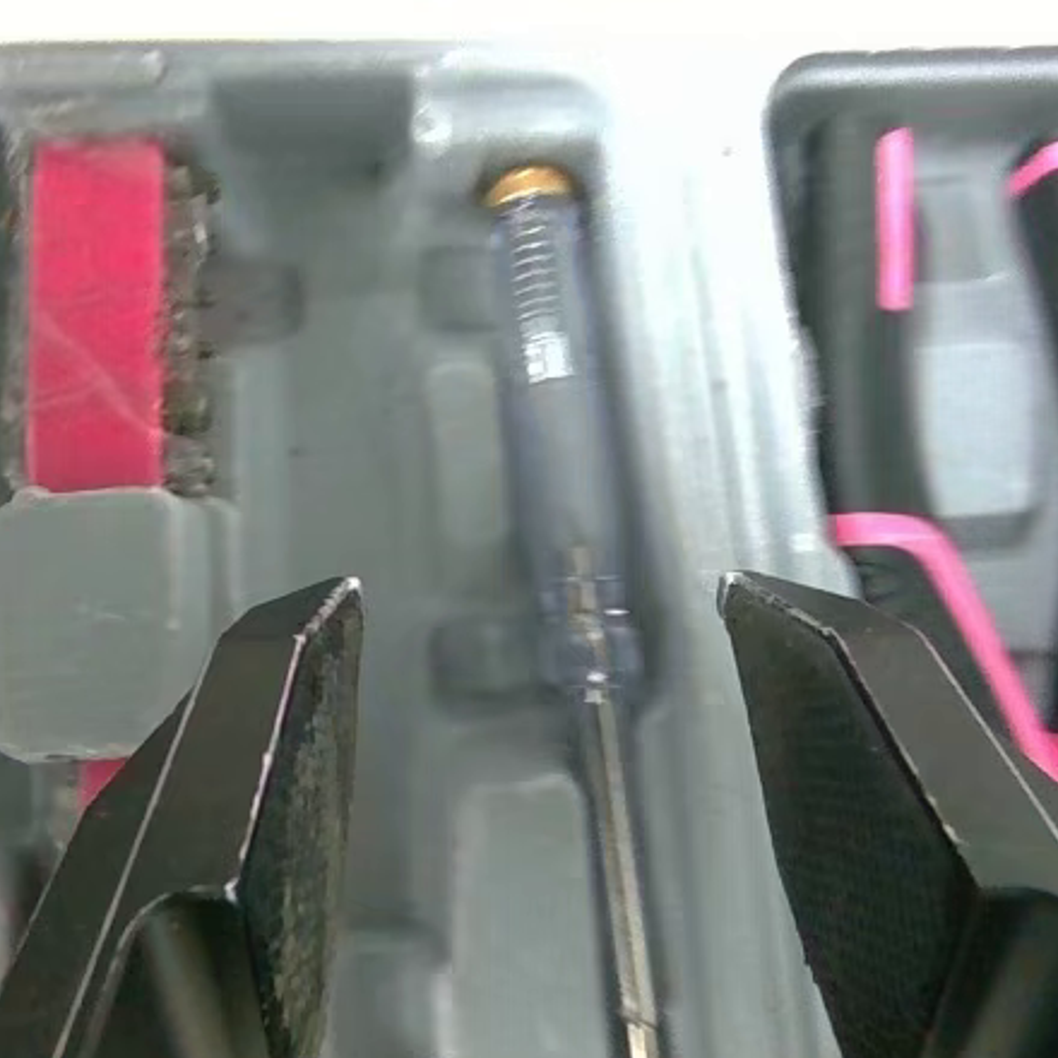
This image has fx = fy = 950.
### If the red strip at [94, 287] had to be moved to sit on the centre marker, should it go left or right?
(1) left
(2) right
2

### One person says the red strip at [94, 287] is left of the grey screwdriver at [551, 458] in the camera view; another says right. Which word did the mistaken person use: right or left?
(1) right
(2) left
1

